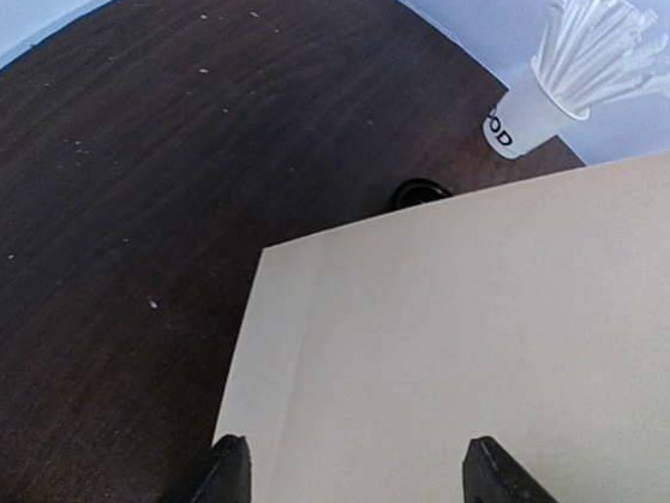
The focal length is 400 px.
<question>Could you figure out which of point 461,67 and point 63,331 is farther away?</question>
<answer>point 461,67</answer>
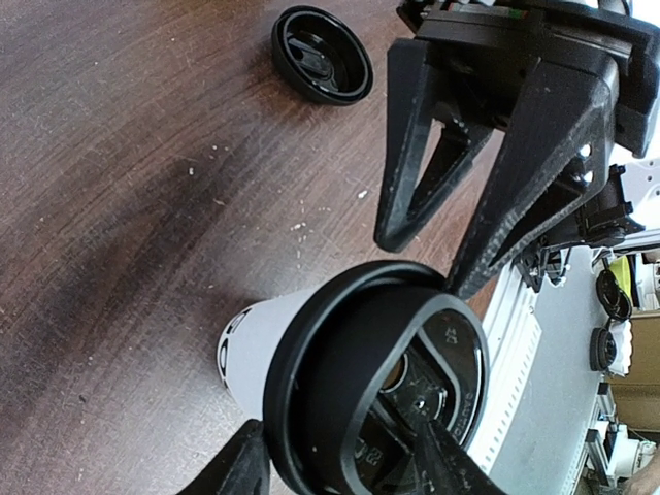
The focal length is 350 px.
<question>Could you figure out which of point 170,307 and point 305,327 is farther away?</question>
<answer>point 170,307</answer>
